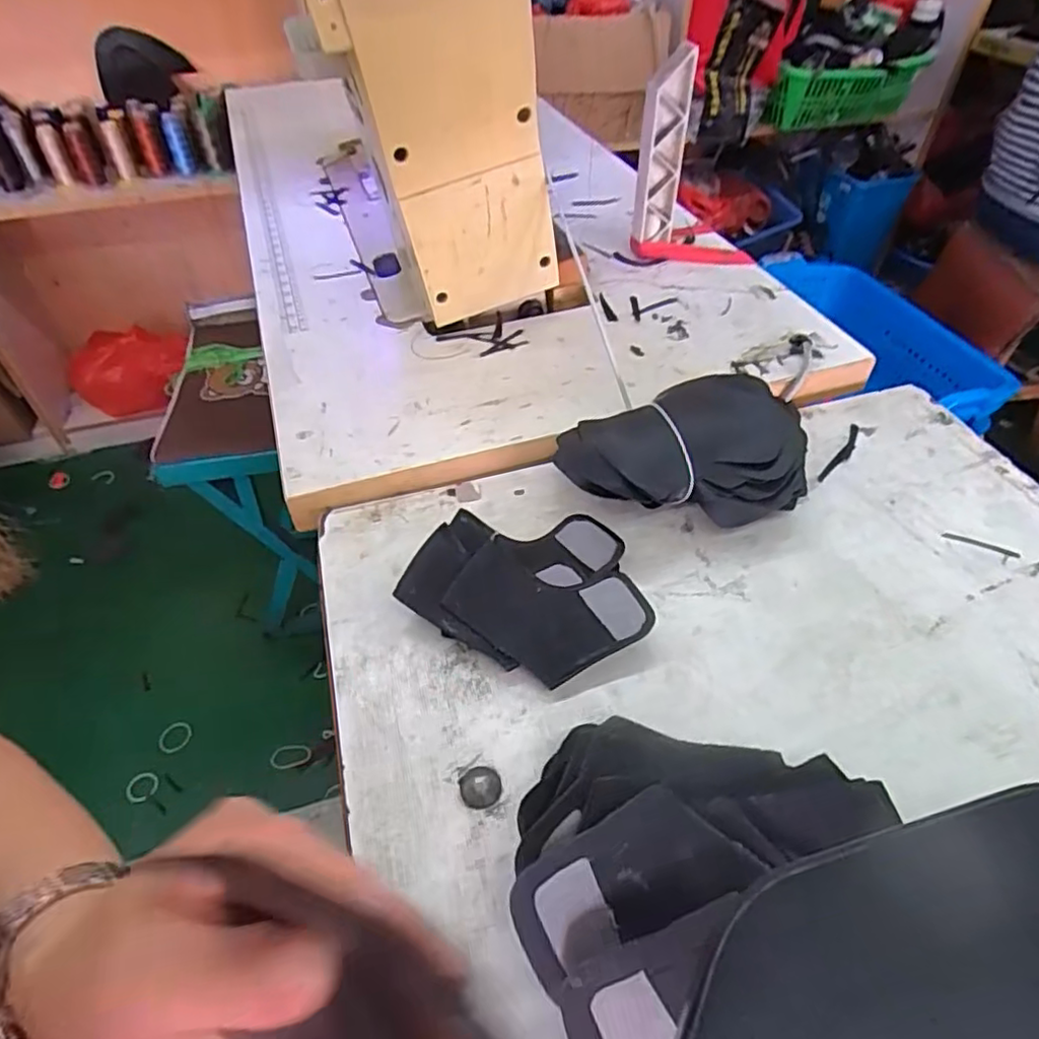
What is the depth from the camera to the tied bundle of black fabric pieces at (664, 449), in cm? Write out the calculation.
Edges: (576, 486), (799, 412)
Real span across the line of sight ~ 18.5 cm
Apparent span = sqrt((799 - 576)**2 + (486 - 412)**2) = 235 px
Focal length ~ 650 px
Depth = focal length * real span / apparent span = 650 * 18.5 / 235 = 51.2 cm
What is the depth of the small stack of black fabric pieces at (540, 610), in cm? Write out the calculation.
Edges: (437, 528), (640, 641)
Real span across the line of sight ~ 15.9 cm
Apparent span = sqrt((640 - 437)**2 + (641 - 528)**2) = 232 px
Depth = focal length * real span / apparent span = 650 * 15.9 / 232 = 44.5 cm
